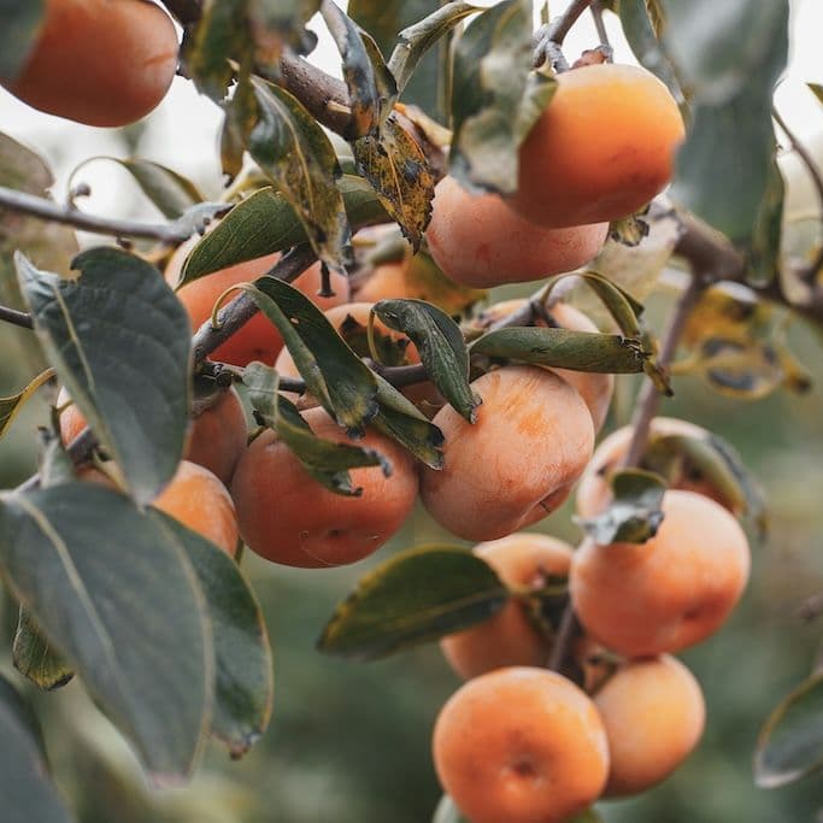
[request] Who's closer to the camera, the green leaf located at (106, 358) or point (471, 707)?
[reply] The green leaf located at (106, 358).
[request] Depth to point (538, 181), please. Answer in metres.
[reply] 0.583 m.
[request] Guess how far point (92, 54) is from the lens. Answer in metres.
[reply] 0.586 m.
